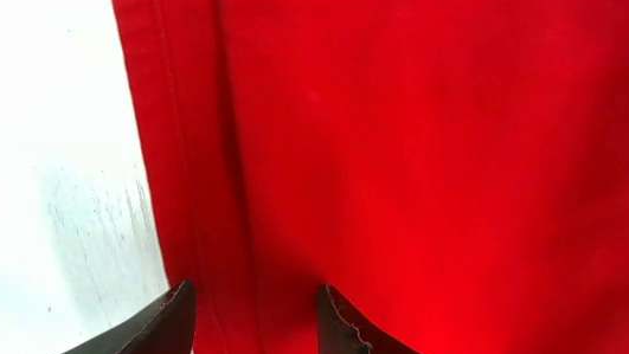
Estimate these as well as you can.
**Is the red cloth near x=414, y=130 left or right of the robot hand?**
right

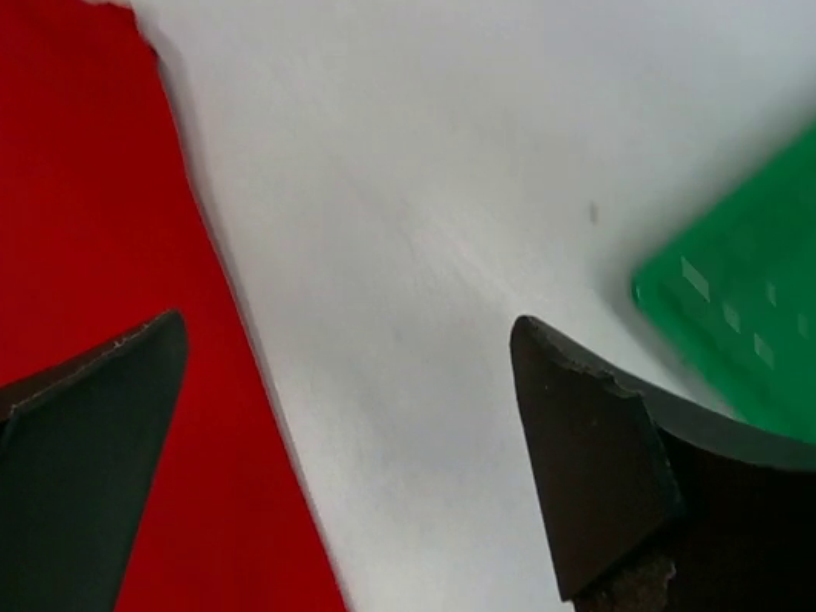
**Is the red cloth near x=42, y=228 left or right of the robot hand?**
left

